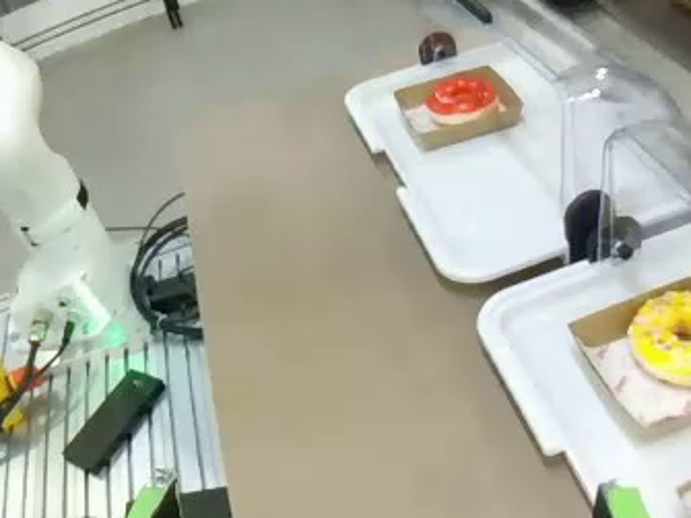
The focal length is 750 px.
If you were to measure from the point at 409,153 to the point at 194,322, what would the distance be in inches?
14.20

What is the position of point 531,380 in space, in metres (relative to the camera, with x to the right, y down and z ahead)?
(0.153, 0.100, 0.597)

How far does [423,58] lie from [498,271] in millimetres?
456

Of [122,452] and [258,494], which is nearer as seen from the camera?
[258,494]

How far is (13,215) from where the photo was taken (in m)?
0.894

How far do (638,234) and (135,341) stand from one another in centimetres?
66.8

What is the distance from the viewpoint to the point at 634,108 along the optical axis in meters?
0.574

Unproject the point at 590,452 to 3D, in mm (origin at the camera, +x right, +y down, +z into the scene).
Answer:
(193, 151, 551)

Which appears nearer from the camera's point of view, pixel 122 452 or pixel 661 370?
pixel 661 370

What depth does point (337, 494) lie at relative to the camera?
0.590 m

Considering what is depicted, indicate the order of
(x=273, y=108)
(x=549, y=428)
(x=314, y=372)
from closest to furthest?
(x=549, y=428) < (x=314, y=372) < (x=273, y=108)

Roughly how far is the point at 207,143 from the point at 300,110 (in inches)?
5.70

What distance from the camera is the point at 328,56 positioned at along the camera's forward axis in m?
3.214

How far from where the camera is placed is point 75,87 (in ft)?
12.246

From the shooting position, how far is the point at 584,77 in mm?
627

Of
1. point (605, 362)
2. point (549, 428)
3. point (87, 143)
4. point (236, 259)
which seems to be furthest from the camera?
point (87, 143)

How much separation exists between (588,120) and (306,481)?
0.392 m

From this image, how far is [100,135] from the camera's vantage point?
319.0 centimetres

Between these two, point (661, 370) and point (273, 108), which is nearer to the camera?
point (661, 370)

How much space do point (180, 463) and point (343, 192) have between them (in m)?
0.376

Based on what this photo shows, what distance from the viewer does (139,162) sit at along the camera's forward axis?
2917 millimetres

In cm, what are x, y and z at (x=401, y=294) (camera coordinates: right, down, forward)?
(5.6, 3.5, 74.9)

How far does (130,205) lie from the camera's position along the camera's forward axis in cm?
268.1
